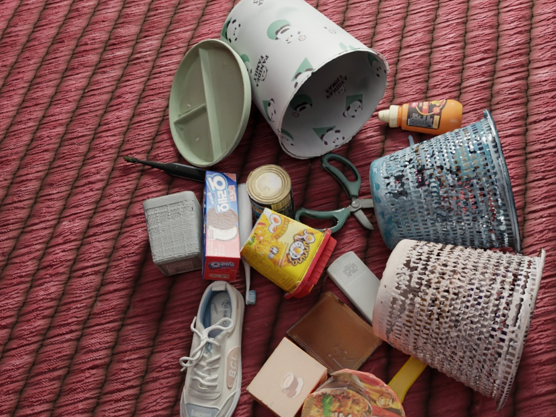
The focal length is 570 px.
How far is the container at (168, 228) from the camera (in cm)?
96.3
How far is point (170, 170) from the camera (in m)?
1.04
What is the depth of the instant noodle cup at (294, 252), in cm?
90.4
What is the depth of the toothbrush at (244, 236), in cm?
97.7
